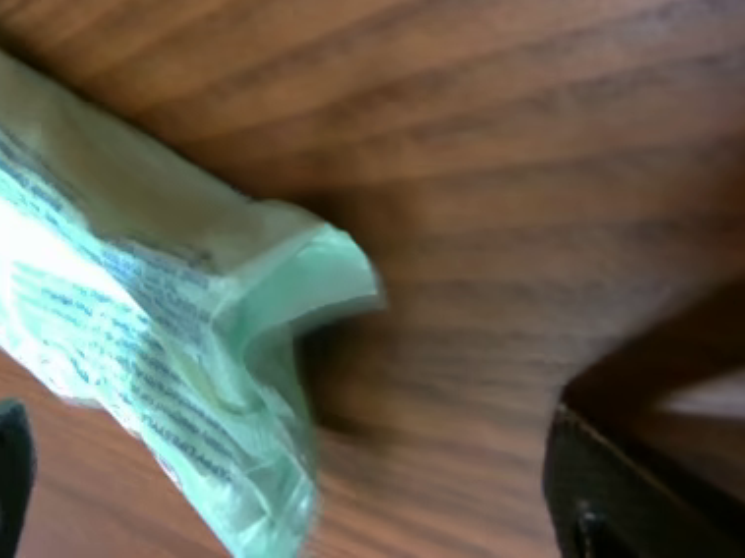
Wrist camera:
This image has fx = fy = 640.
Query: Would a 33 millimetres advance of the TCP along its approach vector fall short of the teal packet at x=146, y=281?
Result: No
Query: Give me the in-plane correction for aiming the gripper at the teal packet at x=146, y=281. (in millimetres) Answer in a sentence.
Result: Getting the TCP in line with the teal packet at x=146, y=281 takes 23 millimetres left and 16 millimetres up.
